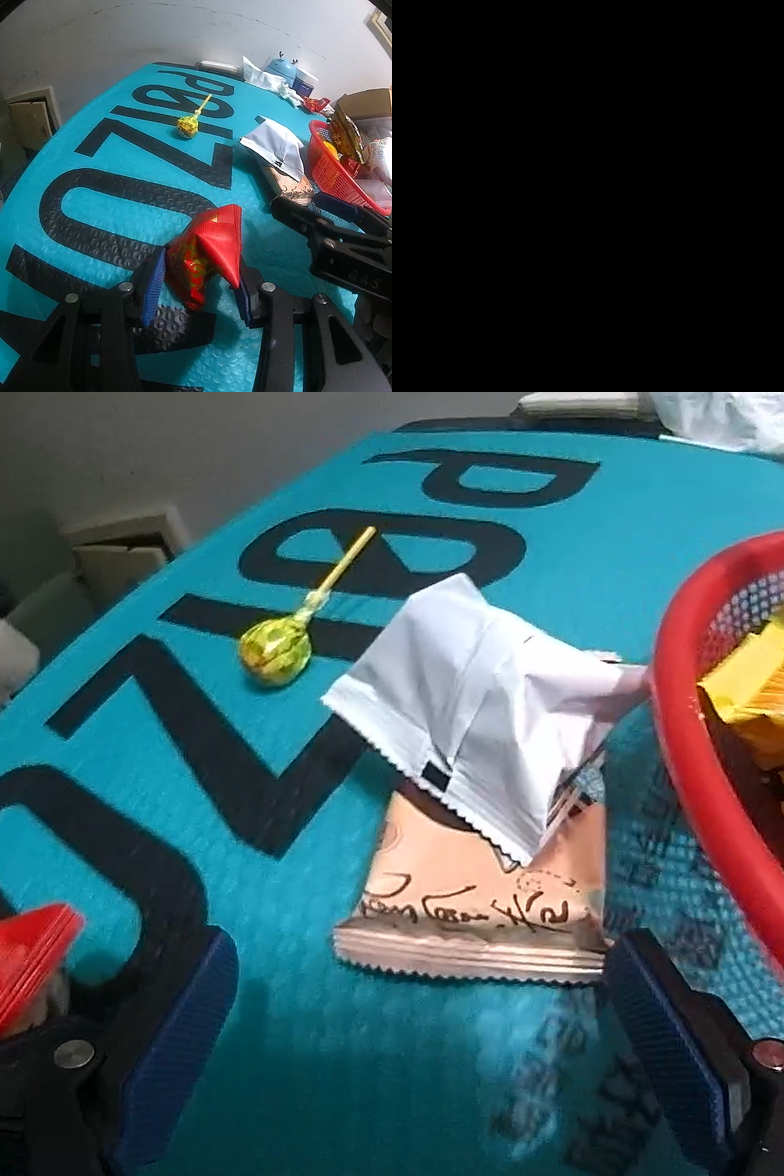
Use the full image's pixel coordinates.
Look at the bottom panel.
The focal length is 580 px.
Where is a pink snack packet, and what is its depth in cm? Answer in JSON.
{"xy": [484, 907], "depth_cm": 13.1}
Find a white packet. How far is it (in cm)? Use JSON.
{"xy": [484, 700], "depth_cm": 13.2}
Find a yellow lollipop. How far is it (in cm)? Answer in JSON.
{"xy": [277, 644], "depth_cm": 21.1}
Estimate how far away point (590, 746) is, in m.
0.132
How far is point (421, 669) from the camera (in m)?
0.143
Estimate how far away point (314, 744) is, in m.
0.199
